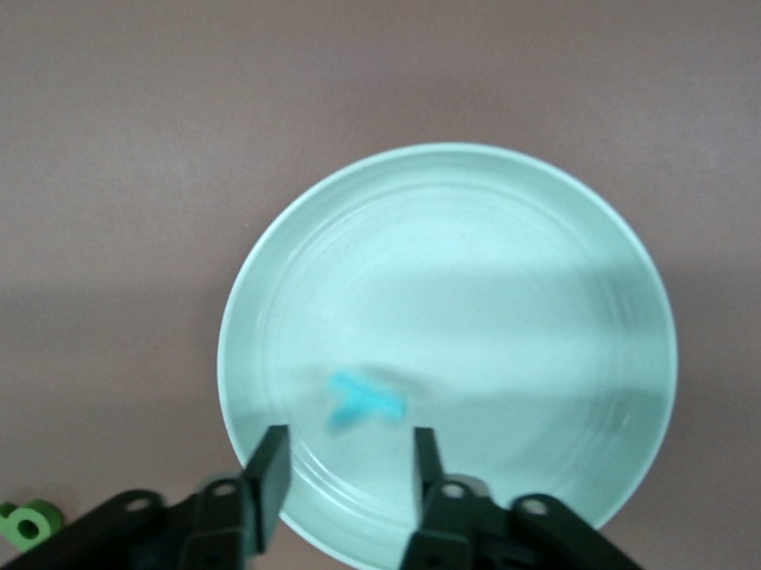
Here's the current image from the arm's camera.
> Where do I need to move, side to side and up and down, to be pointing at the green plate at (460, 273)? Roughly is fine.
right: 47 mm; up: 60 mm
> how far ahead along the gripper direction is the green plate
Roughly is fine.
55 mm
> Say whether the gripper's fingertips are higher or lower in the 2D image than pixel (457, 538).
higher
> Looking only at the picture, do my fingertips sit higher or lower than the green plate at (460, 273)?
lower
